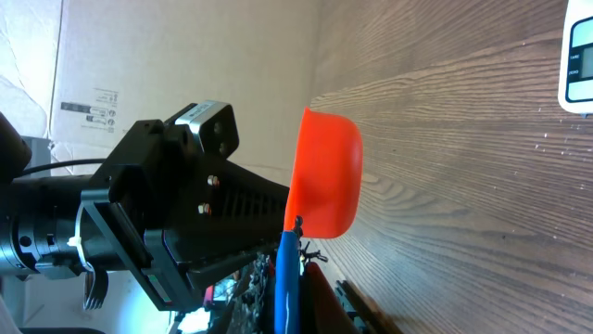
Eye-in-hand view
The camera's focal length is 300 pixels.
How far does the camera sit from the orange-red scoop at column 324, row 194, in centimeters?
About 13.5cm.
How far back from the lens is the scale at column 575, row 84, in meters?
Somewhere near 0.212m.
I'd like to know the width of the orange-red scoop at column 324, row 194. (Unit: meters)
0.032m
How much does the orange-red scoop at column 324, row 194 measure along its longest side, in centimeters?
That's around 5.9cm.
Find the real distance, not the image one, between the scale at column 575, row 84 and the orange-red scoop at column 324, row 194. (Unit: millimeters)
The distance is about 213mm.
